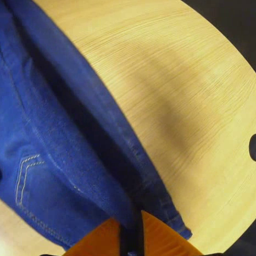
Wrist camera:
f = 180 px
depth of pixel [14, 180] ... 15.8 centimeters.
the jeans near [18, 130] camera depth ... 15.8 centimeters.
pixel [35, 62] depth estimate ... 17.2 centimeters.
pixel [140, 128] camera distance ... 19.8 centimeters.
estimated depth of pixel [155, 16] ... 24.2 centimeters.
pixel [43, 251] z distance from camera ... 15.1 centimeters.
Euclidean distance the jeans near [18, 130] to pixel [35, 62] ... 9.0 centimeters.
